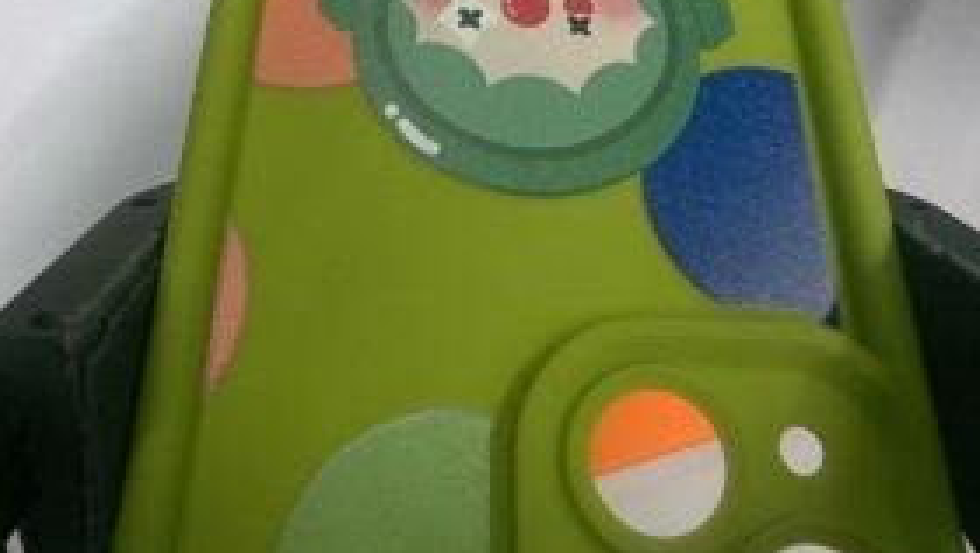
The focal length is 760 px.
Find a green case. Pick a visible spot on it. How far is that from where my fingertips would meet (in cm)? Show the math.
Where the fingertips would meet: pixel (513, 222), depth ≈ 11.4 cm
Green case: pixel (537, 358), depth ≈ 6.8 cm
Forward = object depth - fingertip depth = 6.8 - 11.4 = -4.6 cm
Right of the fingertips ≈ -0.2 cm
Down from the fingertips ≈ 0.9 cm
Distance = √(forward² + right² + down²) = √((-4.6)² + (-0.2)² + 0.9²) = 4.7 cm
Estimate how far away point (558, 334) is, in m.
0.07
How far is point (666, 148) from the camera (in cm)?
7.7
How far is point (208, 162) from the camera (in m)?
0.07
